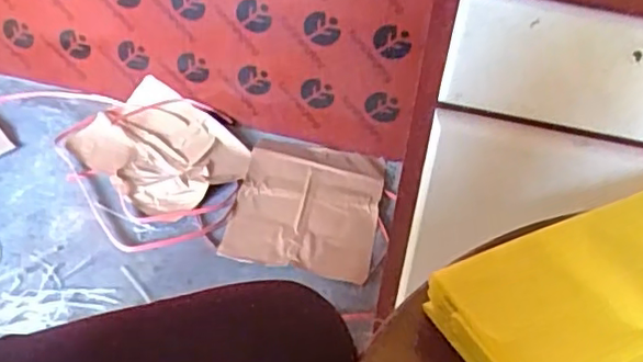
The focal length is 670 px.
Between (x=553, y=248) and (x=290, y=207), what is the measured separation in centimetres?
83.9

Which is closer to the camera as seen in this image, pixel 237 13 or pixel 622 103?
pixel 622 103

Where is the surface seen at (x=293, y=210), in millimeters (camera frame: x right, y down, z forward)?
(-54, 56, 1300)

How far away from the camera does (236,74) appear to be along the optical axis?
1427 mm

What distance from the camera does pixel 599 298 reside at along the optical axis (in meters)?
0.465

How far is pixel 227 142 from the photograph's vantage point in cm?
143.9

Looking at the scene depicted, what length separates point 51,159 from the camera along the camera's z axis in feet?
4.436

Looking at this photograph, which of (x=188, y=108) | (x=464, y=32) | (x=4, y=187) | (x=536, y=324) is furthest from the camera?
(x=188, y=108)

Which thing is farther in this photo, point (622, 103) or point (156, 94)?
point (156, 94)

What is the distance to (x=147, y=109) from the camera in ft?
4.792

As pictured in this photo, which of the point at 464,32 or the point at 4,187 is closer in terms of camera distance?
the point at 464,32

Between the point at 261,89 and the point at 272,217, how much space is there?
0.304 meters

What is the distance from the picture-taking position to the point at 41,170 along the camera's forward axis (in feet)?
4.390

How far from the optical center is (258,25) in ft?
4.347

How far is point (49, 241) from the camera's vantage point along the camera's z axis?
1230 mm

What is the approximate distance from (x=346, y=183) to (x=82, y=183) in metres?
0.514

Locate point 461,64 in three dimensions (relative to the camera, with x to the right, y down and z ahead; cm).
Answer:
(14.0, -11.7, 67.7)

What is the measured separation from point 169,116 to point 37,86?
1.099 feet

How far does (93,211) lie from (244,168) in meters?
0.304

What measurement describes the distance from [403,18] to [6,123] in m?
0.903

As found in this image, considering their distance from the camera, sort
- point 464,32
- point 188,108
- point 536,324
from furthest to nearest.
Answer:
1. point 188,108
2. point 464,32
3. point 536,324

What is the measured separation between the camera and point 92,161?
1346mm

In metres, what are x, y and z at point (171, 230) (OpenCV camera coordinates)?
(-0.274, 0.091, 1.235)
